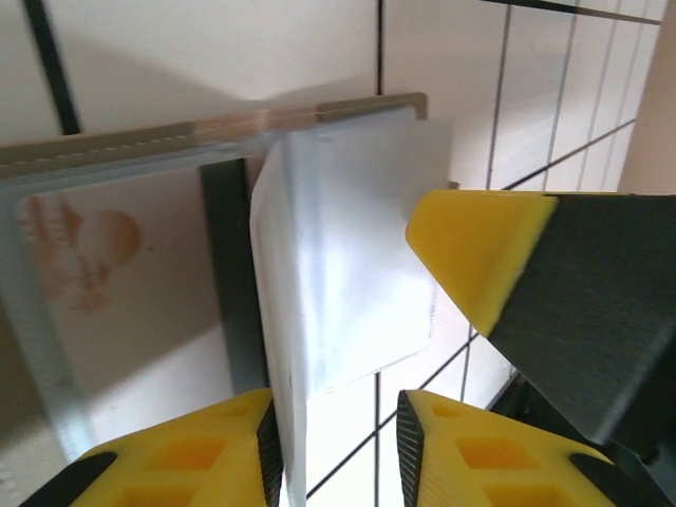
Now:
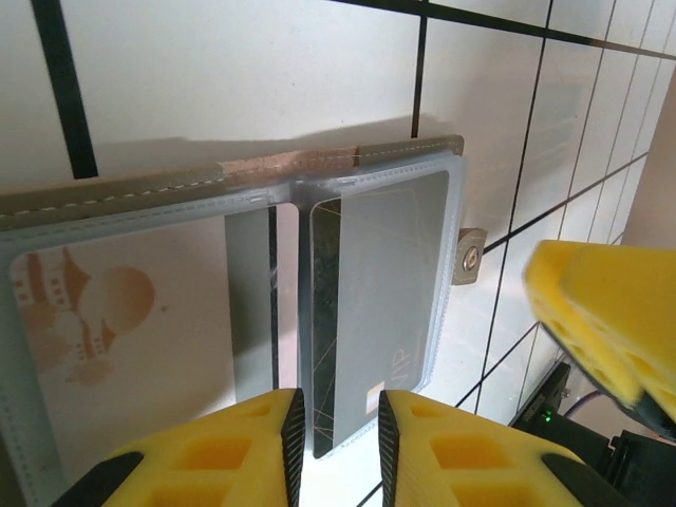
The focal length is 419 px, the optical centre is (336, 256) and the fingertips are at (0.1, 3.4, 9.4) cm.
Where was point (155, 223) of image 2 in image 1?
[137, 171]
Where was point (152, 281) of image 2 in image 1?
[138, 222]
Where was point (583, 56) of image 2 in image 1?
[553, 22]
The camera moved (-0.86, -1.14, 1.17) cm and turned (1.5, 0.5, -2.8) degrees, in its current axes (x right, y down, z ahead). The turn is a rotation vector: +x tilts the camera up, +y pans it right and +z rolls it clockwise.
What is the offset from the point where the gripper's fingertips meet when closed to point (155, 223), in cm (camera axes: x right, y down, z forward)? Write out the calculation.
Match in image 1: (137, 171)
Lens distortion: small
Corrected for the turn = (137, 171) rotated by (-1.5, -0.5, 2.8) degrees = (138, 172)
Shift in y = 172 − 223 = -51 px
Pixels from centre = 172 − 256 = -84 px
Depth = (focal length × move down − pixels from centre × move ahead) / shift = (419 × (-1.14) − (-84) × 1.17) / (-51) = (-477.66 − (-98.28)) / (-51) = -379.38 / (-51) = 7.4 cm
Right of the camera = (x − centre x) × depth / focal length = (155 − 336) × 7.4 / 419 = -3.2 cm
Down from the camera = (y − centre y) × depth / focal length = (223 − 256) × 7.4 / 419 = -0.6 cm
Offset = (right, down, depth) − fingertips = (-3.2, -0.6, 7.4) − (0.1, 3.4, 9.4) = (-3.3, -4.0, -2.0) cm
Between the fingers? no
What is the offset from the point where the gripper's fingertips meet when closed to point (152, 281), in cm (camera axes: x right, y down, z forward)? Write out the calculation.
Match in image 1: (138, 222)
Lens distortion: small
Corrected for the turn = (138, 222) rotated by (-1.5, -0.5, 2.8) degrees = (136, 223)
Shift in y = 223 − 281 = -58 px
Pixels from centre = 223 − 256 = -33 px
Depth = (focal length × move down − pixels from centre × move ahead) / shift = (419 × (-1.14) − (-33) × 1.17) / (-58) = (-477.66 − (-38.61)) / (-58) = -439.05 / (-58) = 7.6 cm
Right of the camera = (x − centre x) × depth / focal length = (152 − 336) × 7.6 / 419 = -3.3 cm
Down from the camera = (y − centre y) × depth / focal length = (281 − 256) × 7.6 / 419 = 0.5 cm
Offset = (right, down, depth) − fingertips = (-3.3, 0.5, 7.6) − (0.1, 3.4, 9.4) = (-3.4, -2.9, -1.8) cm
Between the fingers? no
